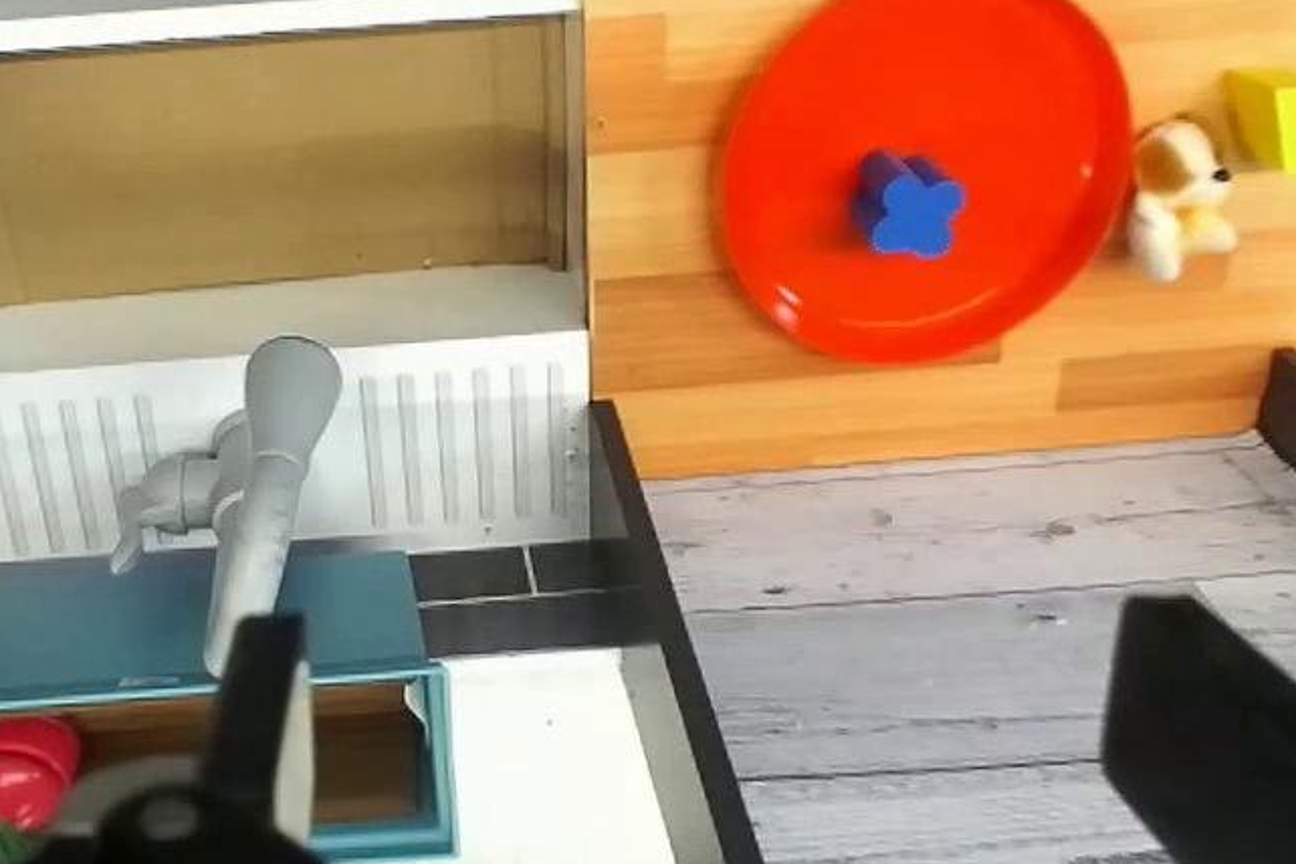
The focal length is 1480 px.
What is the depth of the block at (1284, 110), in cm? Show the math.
Actual size ≈ 4.5 cm
Edge pixels: (1284, 69), (1284, 172)
Size in the image = 172 - 69 = 103 px
Distance = focal length * actual size / size in the image = 1480 * 4.5 / 103 = 64.7 cm
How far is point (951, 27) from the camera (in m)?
0.643
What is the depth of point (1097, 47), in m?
0.639
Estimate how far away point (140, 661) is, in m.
0.673
